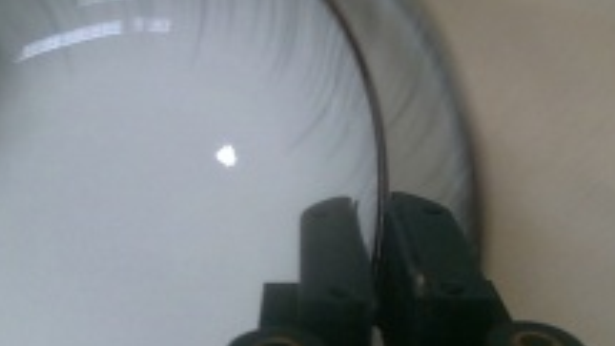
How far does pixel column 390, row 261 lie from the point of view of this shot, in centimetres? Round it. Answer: 9 cm
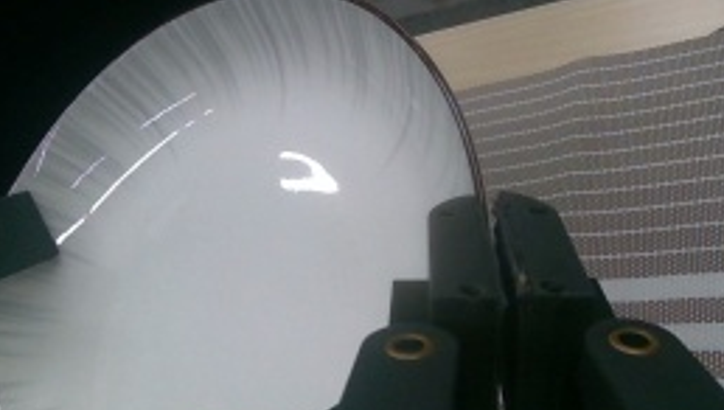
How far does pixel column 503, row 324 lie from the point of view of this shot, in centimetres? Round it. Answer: 8 cm
